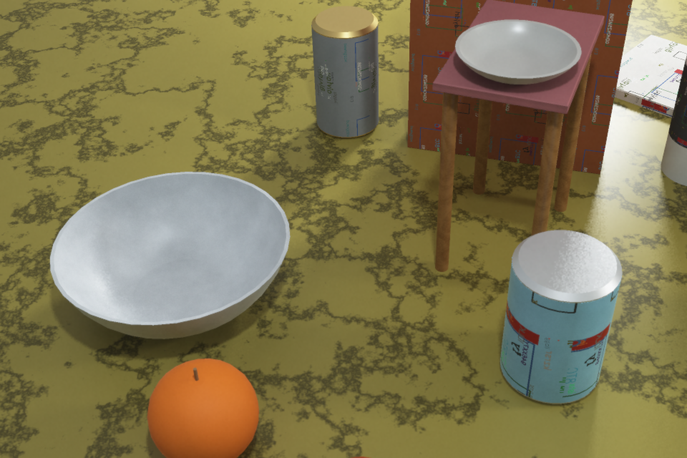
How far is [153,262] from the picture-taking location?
78.3cm

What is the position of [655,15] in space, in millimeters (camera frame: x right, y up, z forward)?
(397, 271, 1137)

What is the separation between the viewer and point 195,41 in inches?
44.07

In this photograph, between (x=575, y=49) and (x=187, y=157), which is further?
(x=187, y=157)

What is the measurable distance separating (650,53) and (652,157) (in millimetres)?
200

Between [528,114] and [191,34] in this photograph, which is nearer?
[528,114]

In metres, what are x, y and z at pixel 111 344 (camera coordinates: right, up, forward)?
(-0.186, -0.092, 0.715)

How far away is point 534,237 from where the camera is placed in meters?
0.632

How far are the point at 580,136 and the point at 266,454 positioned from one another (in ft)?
1.431

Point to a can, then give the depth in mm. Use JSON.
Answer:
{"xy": [346, 71], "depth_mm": 882}

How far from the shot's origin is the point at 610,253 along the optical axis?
616 millimetres

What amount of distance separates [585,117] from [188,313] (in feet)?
1.340

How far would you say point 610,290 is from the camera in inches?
23.30

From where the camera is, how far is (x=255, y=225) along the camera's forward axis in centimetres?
77.7

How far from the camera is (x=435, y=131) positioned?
0.898 meters

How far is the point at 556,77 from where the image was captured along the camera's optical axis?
648 millimetres

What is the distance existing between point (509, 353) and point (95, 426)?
306 millimetres

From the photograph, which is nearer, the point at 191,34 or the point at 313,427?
the point at 313,427
